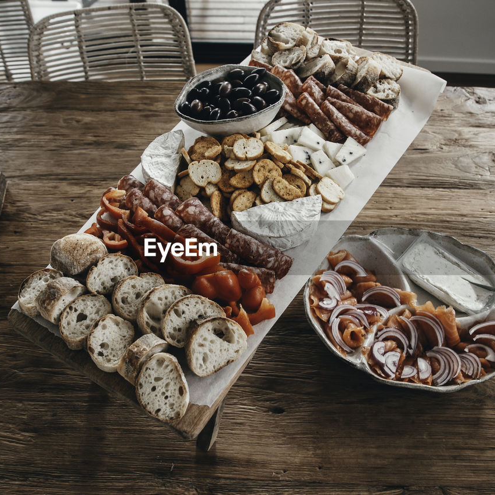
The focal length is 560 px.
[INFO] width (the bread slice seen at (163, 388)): 50 mm
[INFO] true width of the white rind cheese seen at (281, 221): 57 mm
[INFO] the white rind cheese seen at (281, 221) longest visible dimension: 103 mm
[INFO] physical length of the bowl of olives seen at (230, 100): 142 mm
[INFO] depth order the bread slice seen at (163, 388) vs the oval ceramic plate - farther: the oval ceramic plate
